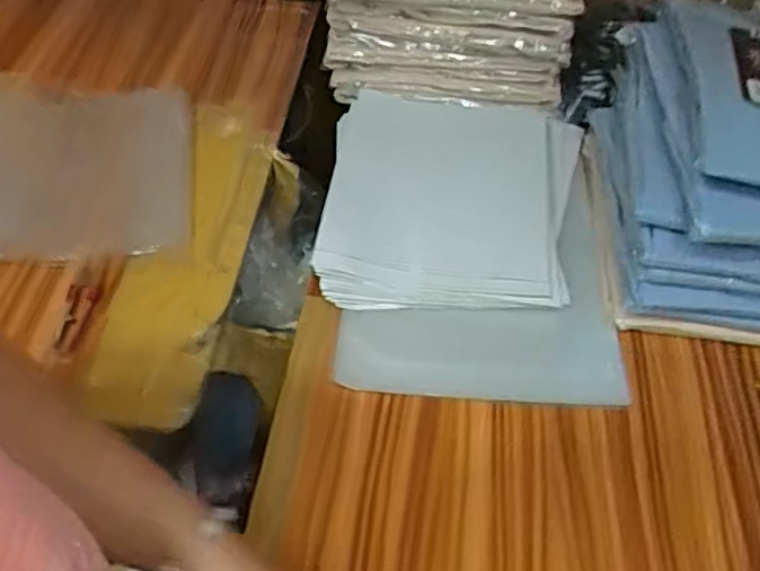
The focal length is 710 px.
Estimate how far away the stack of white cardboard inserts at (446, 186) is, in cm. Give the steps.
Edges: (326, 197), (568, 196)
Real span ~ 23.5 cm
Span in pixels = sqrt((568 - 326)**2 + (197 - 196)**2) = 242 px
Depth = focal length * real span / span in pixels = 710 * 23.5 / 242 = 68.9 cm
